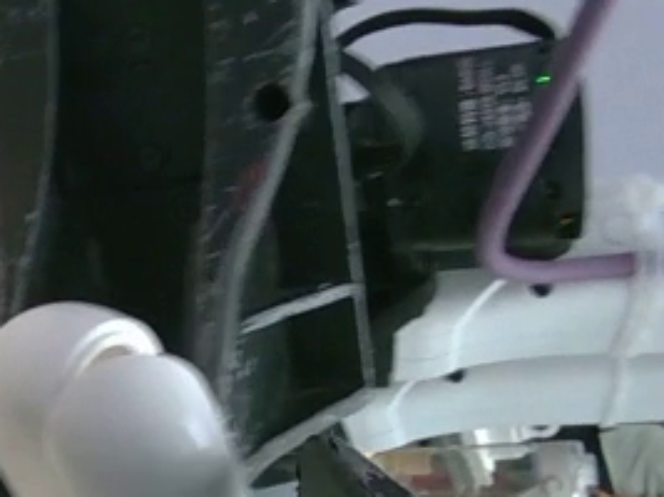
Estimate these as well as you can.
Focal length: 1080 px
> Could you estimate how much farther the point at (x=436, y=483) is from the camera than the point at (x=511, y=217)? Use a full sentence.
From the viewpoint, the point at (x=436, y=483) is farther than the point at (x=511, y=217) by approximately 79.9cm.
> Can you measure the point at (x=123, y=95) to the point at (x=543, y=418)? Use a full sentence.
A straight line from the point at (x=123, y=95) to the point at (x=543, y=418) would be 27.1cm long.
> Compute the depth of the point at (x=123, y=95) in camera coordinates. Use a full sentence.
In this image, the depth of the point at (x=123, y=95) is roughly 22.7cm.
> Which has the larger depth value, the point at (x=660, y=346) or the point at (x=244, y=423)? Use a full sentence.
Of the two, the point at (x=660, y=346) and the point at (x=244, y=423), the farther is the point at (x=660, y=346).
> Guess how far the point at (x=543, y=418) is from the lens. Use a full sentence.
From the viewpoint of this photo, the point at (x=543, y=418) is 44.6cm away.
> The point at (x=11, y=334) is how far from the camera? Use a full sentence.
From the look of it, the point at (x=11, y=334) is 14.6cm from the camera.
> Roughly how far is the point at (x=11, y=334) from the point at (x=436, y=483) in the actual scene? Use a full sentence.
Measured in 3D, the distance from the point at (x=11, y=334) to the point at (x=436, y=483) is 99.6cm.
